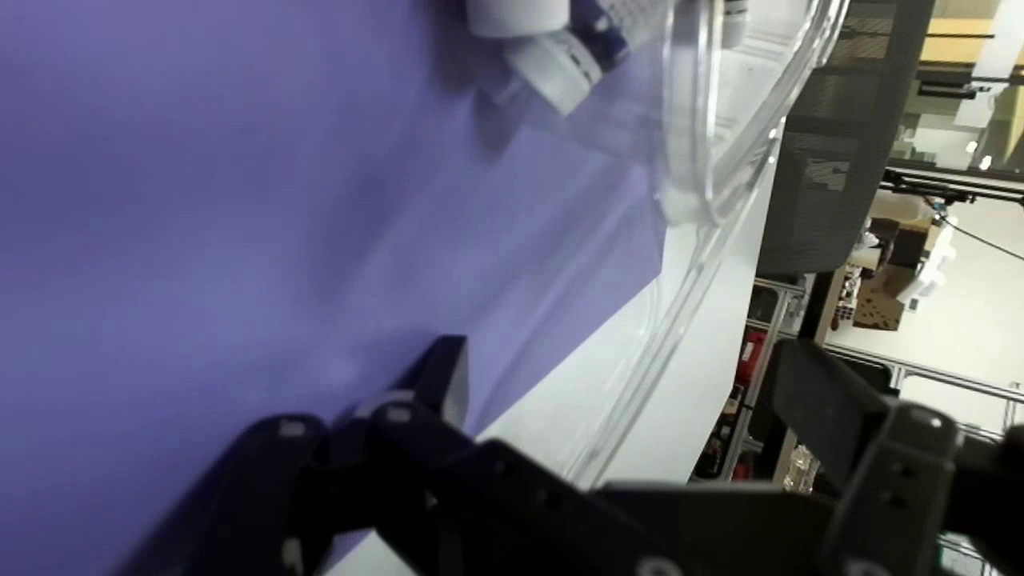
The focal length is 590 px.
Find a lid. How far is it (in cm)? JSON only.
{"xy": [549, 58], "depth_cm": 12.4}
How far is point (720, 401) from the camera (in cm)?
64.0
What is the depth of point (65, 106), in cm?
7.3
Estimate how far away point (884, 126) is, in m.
0.669
